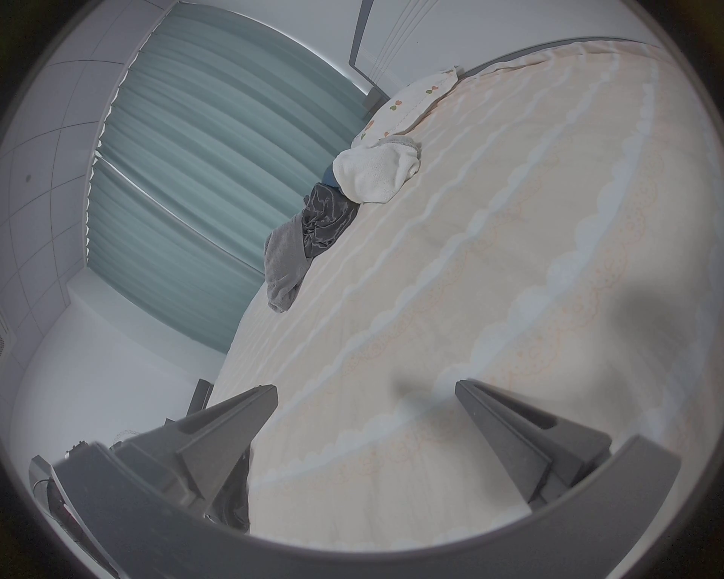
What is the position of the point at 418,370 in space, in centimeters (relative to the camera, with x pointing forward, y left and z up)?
(11.2, -3.5, -4.9)

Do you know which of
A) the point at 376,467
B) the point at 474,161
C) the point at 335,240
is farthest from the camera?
the point at 335,240

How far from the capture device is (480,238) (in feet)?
0.403

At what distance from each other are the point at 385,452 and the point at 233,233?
6.109 ft

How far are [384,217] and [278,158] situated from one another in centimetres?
143.9

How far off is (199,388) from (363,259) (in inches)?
112.83

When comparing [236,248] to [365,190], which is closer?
[365,190]

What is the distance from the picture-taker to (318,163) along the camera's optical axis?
1296 millimetres

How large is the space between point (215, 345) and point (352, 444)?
2929mm

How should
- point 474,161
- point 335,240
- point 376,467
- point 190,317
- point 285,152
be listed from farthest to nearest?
1. point 190,317
2. point 285,152
3. point 335,240
4. point 474,161
5. point 376,467

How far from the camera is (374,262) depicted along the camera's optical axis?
225 mm

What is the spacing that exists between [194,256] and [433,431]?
218.5 centimetres

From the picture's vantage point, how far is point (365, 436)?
0.112 metres

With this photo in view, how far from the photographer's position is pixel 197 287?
65.83 inches

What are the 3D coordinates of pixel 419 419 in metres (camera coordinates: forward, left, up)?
(0.094, -0.032, -0.071)

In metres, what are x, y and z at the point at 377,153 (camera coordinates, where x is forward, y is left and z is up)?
(0.286, -0.026, 0.228)

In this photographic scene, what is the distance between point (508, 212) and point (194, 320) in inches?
110.36

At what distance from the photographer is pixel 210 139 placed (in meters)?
1.002

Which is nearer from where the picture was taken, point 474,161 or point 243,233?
point 474,161

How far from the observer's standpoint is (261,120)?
1.021 meters

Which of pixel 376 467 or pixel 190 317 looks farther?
pixel 190 317

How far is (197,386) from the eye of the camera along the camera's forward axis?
1.833m

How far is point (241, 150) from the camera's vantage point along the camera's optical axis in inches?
43.95
